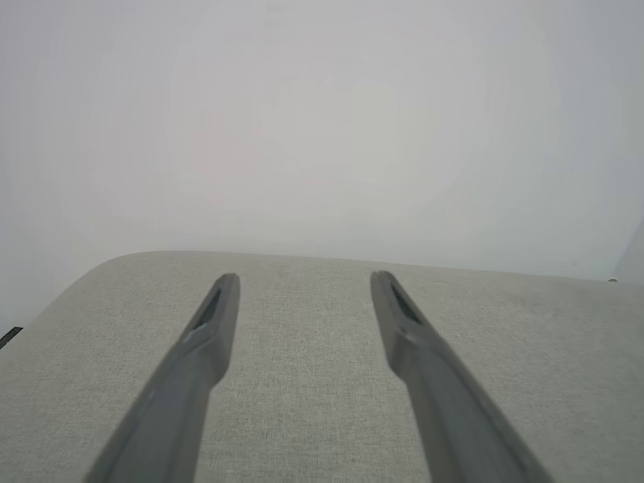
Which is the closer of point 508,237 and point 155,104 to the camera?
point 155,104

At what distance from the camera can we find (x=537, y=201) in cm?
66.4

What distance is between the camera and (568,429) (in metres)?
0.259

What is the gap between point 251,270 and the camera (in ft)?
1.453

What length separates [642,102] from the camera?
589 millimetres

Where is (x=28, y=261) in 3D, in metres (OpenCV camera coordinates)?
(-0.566, 0.039, 0.594)

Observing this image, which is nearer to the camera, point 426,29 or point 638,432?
point 638,432

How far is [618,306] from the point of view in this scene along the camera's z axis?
433mm

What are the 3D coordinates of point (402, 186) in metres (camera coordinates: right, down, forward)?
(0.149, -0.105, 0.621)

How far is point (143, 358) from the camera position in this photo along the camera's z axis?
290 mm

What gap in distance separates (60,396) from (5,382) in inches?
2.47

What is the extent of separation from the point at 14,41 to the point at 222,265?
446 millimetres

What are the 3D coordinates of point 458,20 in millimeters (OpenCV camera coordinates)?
(210, -340, 494)

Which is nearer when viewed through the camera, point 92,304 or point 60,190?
point 92,304

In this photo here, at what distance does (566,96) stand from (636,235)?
39.7 centimetres

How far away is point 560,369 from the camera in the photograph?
0.314m

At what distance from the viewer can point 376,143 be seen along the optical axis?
0.578 meters

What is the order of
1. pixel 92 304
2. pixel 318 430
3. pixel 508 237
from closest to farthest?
1. pixel 318 430
2. pixel 92 304
3. pixel 508 237

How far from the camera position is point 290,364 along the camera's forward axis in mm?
294

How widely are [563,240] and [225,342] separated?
82.8 cm

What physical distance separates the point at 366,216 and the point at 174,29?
441 millimetres

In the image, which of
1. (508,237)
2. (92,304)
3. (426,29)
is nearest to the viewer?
(92,304)

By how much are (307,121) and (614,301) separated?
514mm
